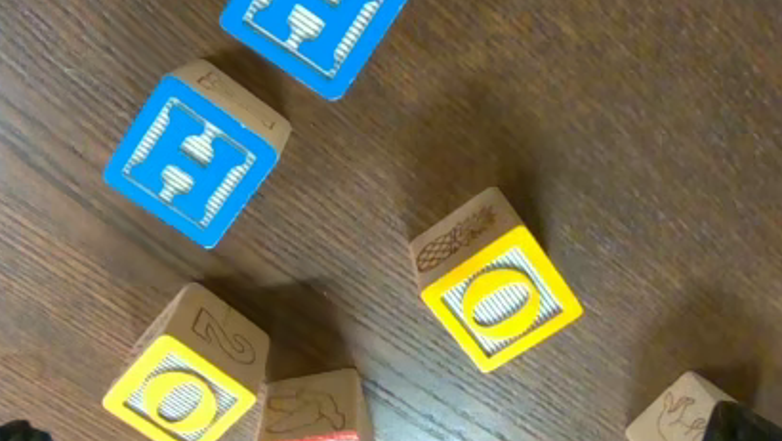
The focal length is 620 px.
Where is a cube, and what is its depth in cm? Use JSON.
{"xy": [185, 392], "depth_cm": 16.1}
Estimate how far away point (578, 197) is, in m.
0.173
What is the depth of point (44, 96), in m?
0.162
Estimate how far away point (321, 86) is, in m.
0.132
